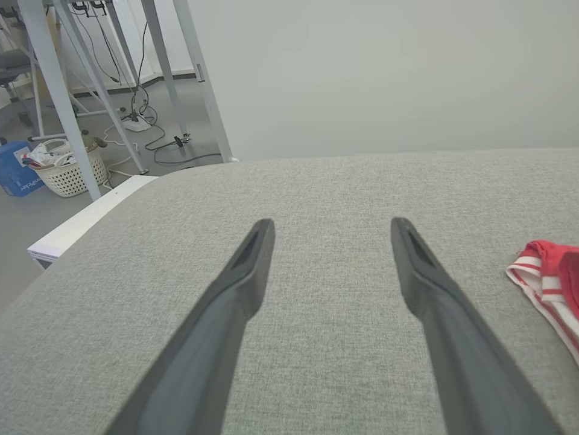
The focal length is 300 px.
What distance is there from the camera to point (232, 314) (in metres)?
0.073

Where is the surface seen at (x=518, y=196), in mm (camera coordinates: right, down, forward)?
(223, -20, 261)

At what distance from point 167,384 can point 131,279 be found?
0.249 metres

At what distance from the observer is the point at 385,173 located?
0.342 m

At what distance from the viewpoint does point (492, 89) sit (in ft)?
1.613

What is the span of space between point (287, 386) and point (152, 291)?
0.478 feet

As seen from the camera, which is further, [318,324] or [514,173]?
[514,173]

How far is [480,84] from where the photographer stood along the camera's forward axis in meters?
0.492

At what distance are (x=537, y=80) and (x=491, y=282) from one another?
496mm

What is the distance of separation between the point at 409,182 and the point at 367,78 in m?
0.323

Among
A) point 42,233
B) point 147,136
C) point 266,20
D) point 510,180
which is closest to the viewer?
point 510,180

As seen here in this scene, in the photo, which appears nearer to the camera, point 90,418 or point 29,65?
point 90,418

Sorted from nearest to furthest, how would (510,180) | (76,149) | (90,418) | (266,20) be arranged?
(90,418), (510,180), (266,20), (76,149)

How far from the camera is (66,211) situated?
1.222 meters

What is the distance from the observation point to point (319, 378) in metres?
0.176

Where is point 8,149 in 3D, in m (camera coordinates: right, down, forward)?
(-1.194, -0.289, 1.307)

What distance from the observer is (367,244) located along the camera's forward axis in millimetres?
248

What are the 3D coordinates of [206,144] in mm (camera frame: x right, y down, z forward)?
(-409, -364, 1495)

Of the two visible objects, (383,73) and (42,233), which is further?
(42,233)

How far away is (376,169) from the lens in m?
0.356

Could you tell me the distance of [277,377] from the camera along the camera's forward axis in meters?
0.182

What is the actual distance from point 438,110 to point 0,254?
1.442 meters

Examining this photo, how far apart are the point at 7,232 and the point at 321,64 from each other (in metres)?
1.356
